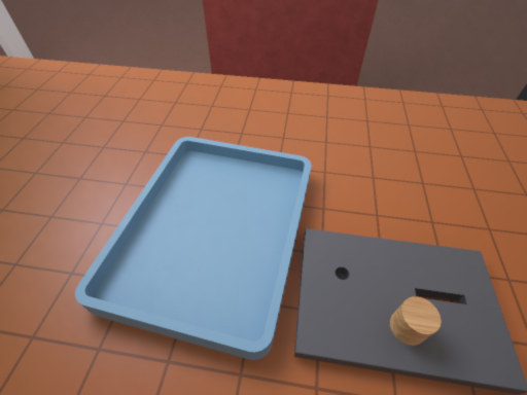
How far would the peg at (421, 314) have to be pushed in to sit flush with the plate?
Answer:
approximately 27mm
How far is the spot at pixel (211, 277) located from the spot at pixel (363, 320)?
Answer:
approximately 131mm
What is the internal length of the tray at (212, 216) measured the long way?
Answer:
approximately 199mm
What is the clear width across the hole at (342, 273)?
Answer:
approximately 12mm
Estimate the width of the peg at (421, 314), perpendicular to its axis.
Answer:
approximately 27mm
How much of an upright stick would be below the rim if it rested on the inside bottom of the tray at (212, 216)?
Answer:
approximately 16mm
